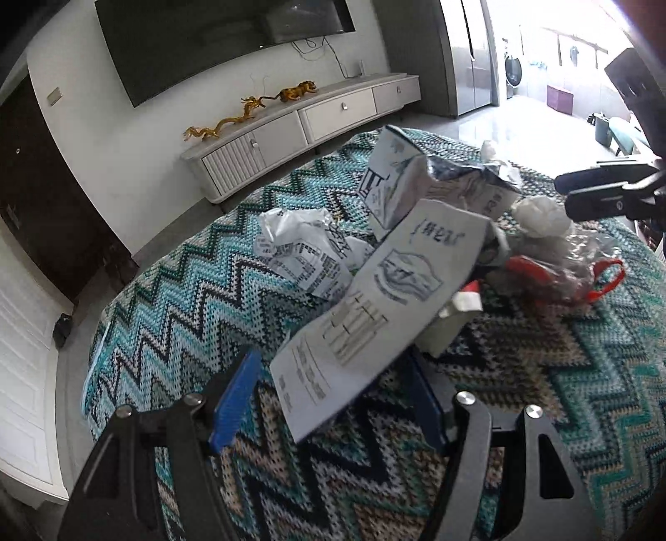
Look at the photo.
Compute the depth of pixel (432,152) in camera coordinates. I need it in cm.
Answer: 29.8 centimetres
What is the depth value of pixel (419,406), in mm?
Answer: 82 millimetres
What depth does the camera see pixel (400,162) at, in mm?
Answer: 127 millimetres
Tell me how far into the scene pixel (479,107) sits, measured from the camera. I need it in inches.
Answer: 69.6 inches
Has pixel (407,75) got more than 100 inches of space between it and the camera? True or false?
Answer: false
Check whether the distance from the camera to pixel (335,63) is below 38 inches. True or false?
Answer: false
